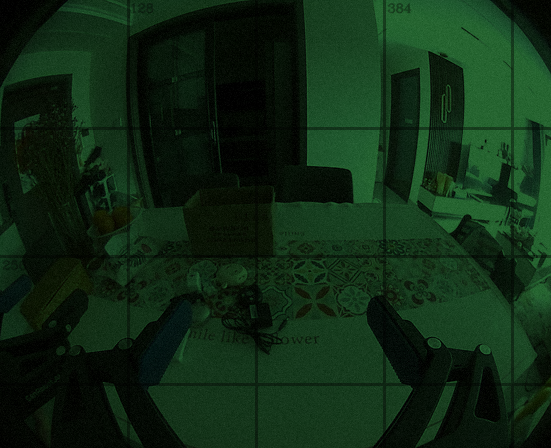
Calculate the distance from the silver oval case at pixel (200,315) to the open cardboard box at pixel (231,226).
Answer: 24 cm.
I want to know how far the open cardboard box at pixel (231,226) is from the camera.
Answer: 52 cm.
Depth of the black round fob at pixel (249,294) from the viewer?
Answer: 42 cm.
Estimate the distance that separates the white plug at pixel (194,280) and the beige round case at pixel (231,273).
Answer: 9 cm.
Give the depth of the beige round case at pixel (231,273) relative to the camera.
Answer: 46 cm.
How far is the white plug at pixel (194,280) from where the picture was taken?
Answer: 43 cm.
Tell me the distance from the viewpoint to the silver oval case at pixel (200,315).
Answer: 37 cm.
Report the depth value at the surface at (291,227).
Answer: 72 cm.
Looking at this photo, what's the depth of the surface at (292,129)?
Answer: 166 cm.
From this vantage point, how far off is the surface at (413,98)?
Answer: 242 cm.
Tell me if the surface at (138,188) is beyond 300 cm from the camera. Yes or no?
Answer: No.
